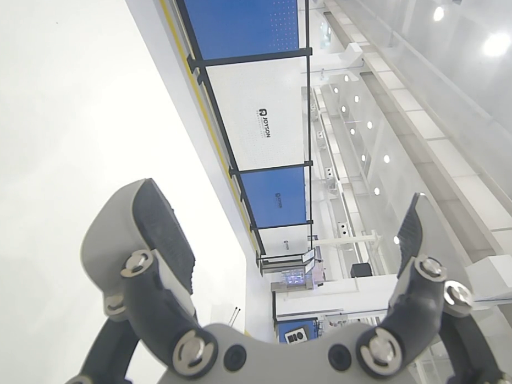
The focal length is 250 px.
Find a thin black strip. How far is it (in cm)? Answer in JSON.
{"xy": [299, 53], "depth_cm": 208.5}
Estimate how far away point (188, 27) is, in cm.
199.8
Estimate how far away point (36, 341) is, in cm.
19.1
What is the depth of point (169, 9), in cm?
183.5
